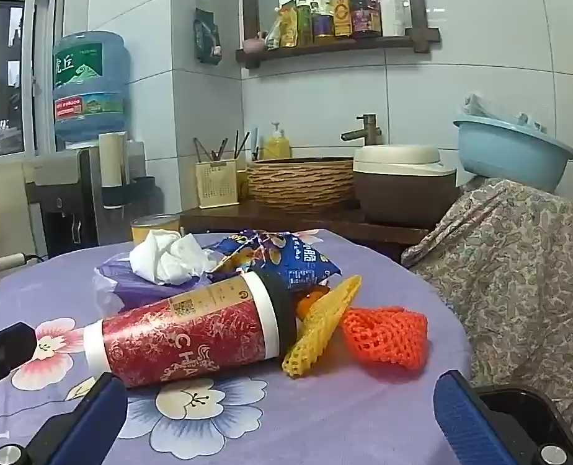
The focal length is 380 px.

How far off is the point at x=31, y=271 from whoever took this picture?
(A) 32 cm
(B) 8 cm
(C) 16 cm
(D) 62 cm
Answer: (D) 62 cm
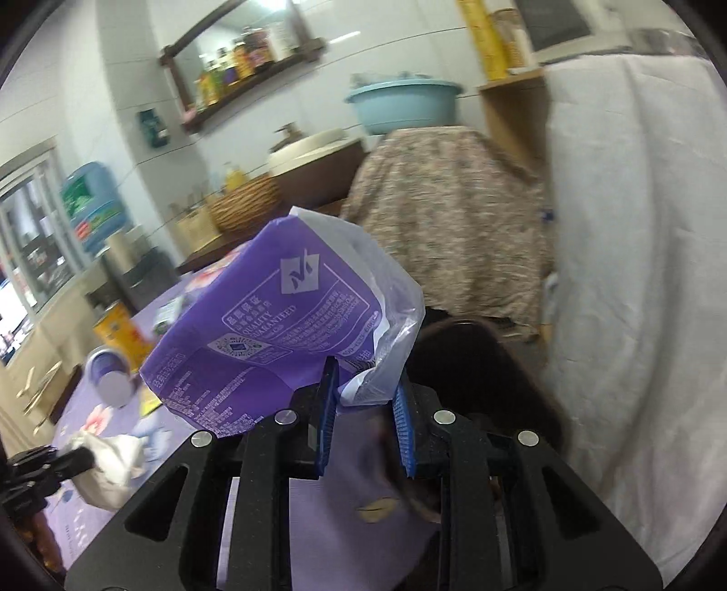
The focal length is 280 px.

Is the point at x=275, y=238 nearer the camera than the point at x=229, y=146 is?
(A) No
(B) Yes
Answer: (B) Yes
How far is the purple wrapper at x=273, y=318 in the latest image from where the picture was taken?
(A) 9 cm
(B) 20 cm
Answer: (A) 9 cm
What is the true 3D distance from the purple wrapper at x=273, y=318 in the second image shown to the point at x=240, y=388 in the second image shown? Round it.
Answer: 4 cm
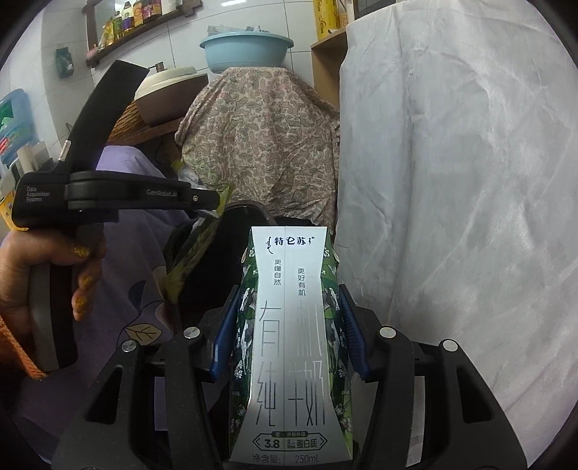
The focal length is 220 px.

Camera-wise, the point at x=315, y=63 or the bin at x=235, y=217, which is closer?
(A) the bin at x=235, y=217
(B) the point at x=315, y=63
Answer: (A) the bin at x=235, y=217
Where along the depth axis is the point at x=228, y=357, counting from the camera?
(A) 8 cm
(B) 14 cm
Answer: (A) 8 cm
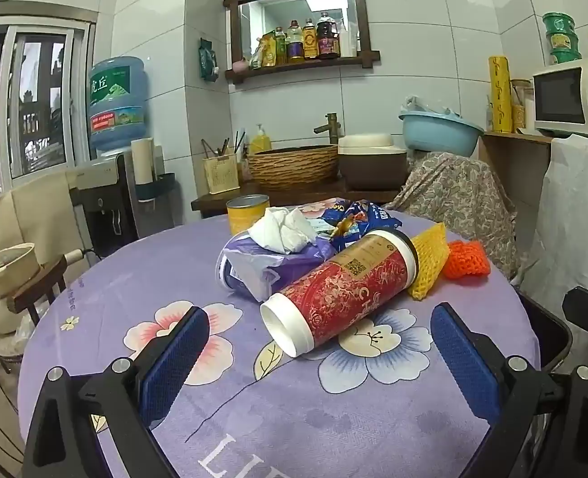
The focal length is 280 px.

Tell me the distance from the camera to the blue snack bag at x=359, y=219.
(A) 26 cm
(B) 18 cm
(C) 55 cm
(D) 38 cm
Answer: (D) 38 cm
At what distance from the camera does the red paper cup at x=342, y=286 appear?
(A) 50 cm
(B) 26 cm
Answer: (B) 26 cm
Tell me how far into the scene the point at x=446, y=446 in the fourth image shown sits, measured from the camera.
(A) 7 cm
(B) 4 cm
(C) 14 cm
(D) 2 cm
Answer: (C) 14 cm
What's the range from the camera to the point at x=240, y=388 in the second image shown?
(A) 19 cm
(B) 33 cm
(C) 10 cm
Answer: (C) 10 cm
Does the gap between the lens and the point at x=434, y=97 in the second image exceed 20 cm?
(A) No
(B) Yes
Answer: (B) Yes
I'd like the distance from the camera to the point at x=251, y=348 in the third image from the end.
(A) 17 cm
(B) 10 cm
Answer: (B) 10 cm
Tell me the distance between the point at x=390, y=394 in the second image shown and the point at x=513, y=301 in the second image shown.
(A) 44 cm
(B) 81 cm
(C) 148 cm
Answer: (B) 81 cm
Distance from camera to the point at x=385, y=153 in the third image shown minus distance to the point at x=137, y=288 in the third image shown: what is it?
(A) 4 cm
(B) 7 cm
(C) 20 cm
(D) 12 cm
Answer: (B) 7 cm
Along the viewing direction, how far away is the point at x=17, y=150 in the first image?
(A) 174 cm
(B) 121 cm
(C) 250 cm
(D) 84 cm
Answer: (B) 121 cm
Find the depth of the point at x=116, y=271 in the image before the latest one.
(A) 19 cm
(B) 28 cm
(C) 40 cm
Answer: (A) 19 cm
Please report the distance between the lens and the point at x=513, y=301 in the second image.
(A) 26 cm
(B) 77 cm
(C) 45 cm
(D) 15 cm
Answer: (B) 77 cm
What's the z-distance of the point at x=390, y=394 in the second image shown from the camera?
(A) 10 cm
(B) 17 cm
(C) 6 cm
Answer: (A) 10 cm
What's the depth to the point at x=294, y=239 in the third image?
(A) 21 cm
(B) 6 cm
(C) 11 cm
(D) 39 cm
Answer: (C) 11 cm
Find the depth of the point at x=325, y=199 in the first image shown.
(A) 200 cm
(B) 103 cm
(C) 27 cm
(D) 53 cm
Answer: (B) 103 cm
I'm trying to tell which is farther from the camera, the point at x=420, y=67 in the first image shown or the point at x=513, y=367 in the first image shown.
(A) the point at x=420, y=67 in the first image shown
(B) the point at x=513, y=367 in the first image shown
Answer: (A) the point at x=420, y=67 in the first image shown
